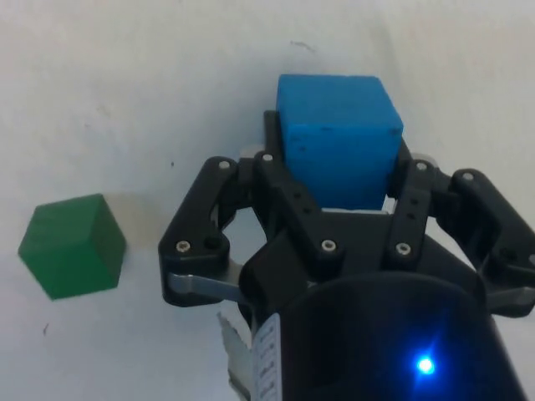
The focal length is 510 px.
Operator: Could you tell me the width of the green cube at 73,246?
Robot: Approximately 7 cm
